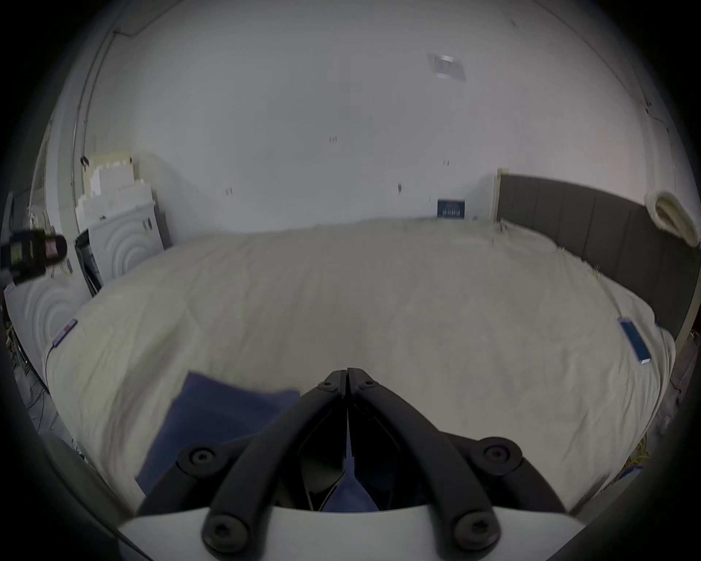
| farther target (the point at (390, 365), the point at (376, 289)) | the point at (376, 289) |
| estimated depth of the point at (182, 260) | 29 inches |
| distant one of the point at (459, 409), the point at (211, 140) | the point at (211, 140) |
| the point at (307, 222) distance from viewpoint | 44 inches |
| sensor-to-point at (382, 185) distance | 41 inches |
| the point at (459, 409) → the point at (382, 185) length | 42 inches |
